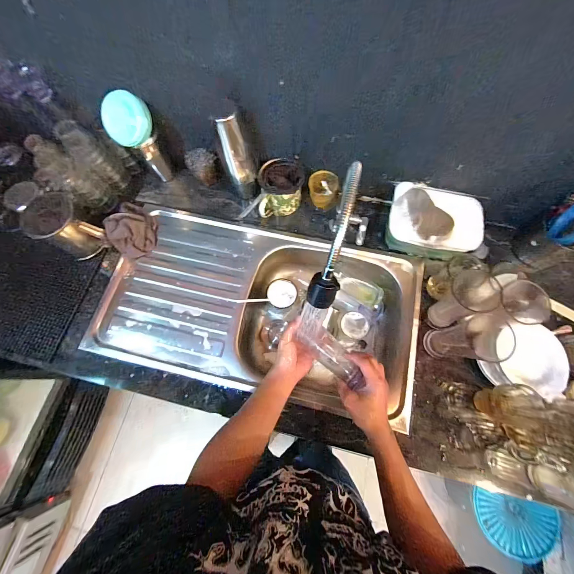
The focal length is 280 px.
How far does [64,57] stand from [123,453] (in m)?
1.58

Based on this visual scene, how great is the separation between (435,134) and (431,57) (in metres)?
0.13

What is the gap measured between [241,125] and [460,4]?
0.42m

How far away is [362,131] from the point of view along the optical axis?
25.01 inches

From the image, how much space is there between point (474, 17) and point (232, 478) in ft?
2.73

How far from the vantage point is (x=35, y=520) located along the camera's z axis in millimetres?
1071

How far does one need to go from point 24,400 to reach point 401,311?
54.70 inches

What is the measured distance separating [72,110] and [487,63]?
35.53 inches

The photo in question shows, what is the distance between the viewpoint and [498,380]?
0.56 m

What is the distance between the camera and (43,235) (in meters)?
0.61

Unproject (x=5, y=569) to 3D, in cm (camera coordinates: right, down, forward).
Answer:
(-99.4, 99.5, 97.5)

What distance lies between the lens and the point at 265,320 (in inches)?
29.89

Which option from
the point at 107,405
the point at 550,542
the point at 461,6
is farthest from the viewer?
the point at 107,405

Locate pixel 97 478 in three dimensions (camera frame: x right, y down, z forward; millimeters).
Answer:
(-895, 905, 1305)

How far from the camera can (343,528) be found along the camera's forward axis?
34.7 centimetres

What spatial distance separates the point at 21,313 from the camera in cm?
65.4

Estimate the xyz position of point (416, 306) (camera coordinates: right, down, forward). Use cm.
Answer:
(30.3, 4.5, 64.5)

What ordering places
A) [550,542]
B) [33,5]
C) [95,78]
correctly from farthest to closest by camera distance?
1. [550,542]
2. [95,78]
3. [33,5]

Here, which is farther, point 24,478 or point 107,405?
point 107,405

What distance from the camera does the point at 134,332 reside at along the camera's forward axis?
0.65m

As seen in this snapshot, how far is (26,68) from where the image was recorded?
23.54 inches

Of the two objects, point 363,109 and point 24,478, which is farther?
point 24,478
